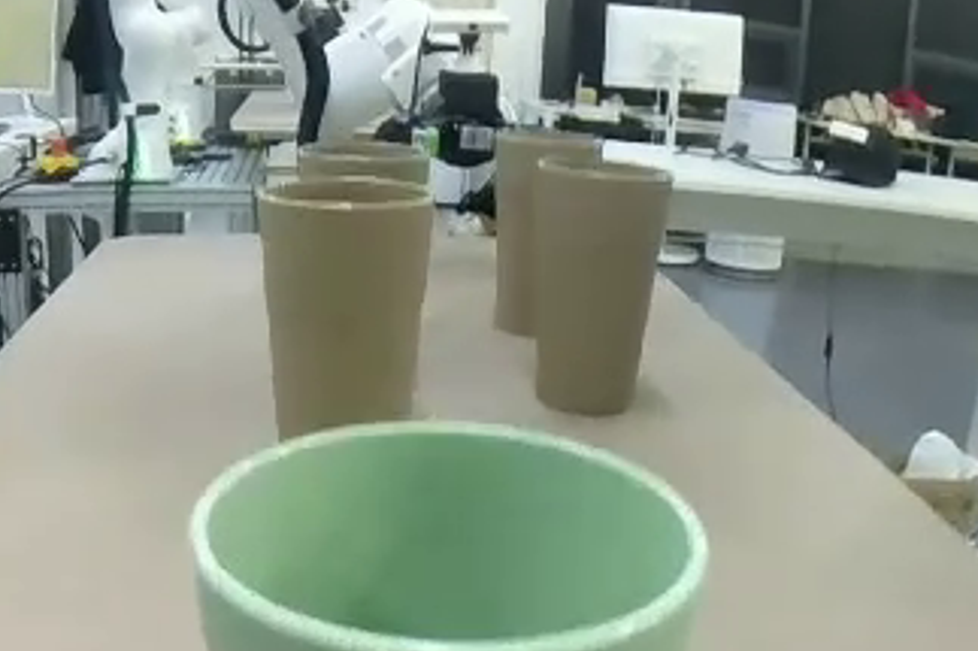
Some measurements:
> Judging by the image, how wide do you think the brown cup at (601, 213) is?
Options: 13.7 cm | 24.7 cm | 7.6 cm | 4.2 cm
7.6 cm
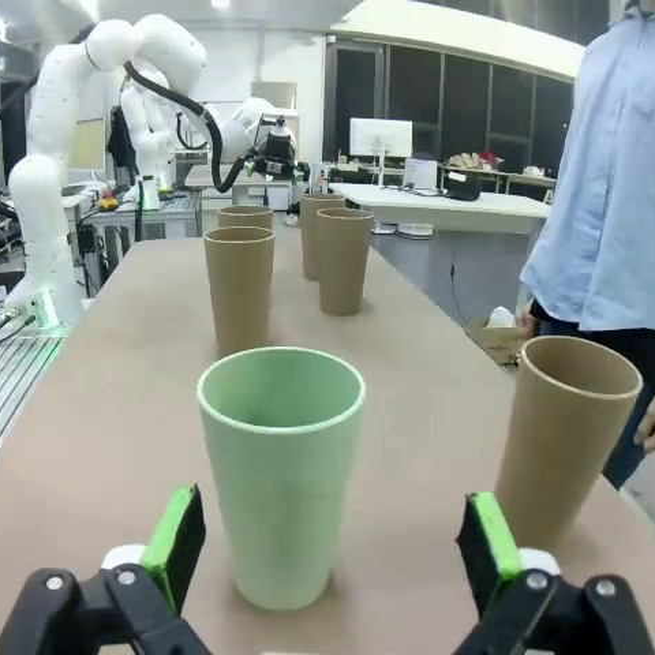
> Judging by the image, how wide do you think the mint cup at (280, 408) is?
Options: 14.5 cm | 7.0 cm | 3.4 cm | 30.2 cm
7.0 cm
